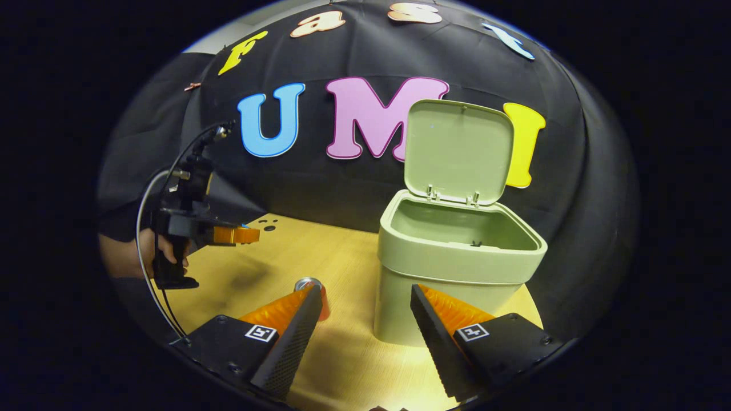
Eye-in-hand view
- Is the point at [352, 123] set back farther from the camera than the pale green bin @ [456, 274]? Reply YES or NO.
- YES.
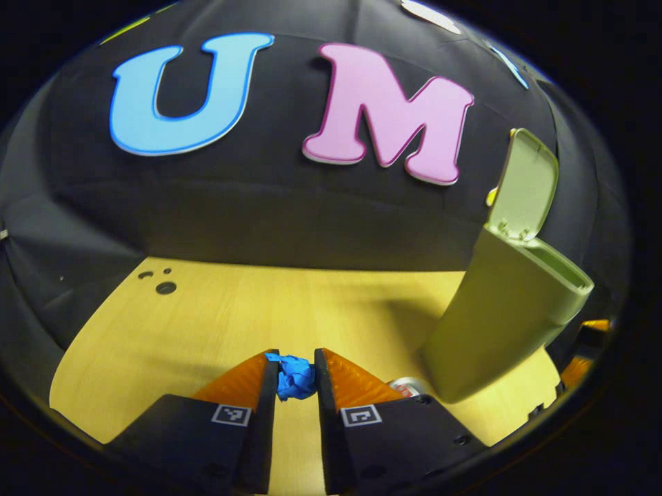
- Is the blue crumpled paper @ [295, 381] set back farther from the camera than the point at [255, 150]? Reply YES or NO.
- NO.
